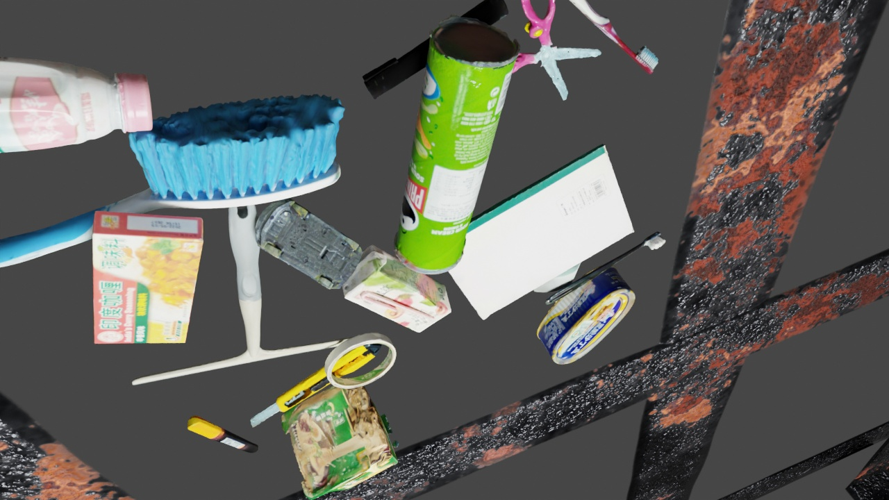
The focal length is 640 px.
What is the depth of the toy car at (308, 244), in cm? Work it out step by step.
Edges: (260, 213), (352, 274)
Actual size across the view ≈ 10.4 cm
Size in the image = √((352 - 260)² + (274 - 213)²) = 110 px
Distance from the camera = focal length × actual size / size in the image = 640 × 10.4 / 110 = 60.5 cm
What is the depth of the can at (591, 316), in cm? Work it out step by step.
Edges: (545, 347), (628, 284)
Actual size across the view ≈ 14.0 cm
Size in the image = √((628 - 545)² + (347 - 284)²) = 104 px
Distance from the camera = focal length × actual size / size in the image = 640 × 14.0 / 104 = 86.2 cm
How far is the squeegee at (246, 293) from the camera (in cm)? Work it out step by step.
Edges: (131, 381), (341, 341)
Actual size across the view ≈ 21.0 cm
Size in the image = √((341 - 131)² + (381 - 341)²) = 214 px
Distance from the camera = focal length × actual size / size in the image = 640 × 21.0 / 214 = 62.8 cm
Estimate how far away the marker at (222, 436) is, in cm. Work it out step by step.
Edges: (188, 420), (255, 452)
Actual size across the view ≈ 9.2 cm
Size in the image = √((255 - 188)² + (452 - 420)²) = 74 px
Distance from the camera = focal length × actual size / size in the image = 640 × 9.2 / 74 = 79.6 cm
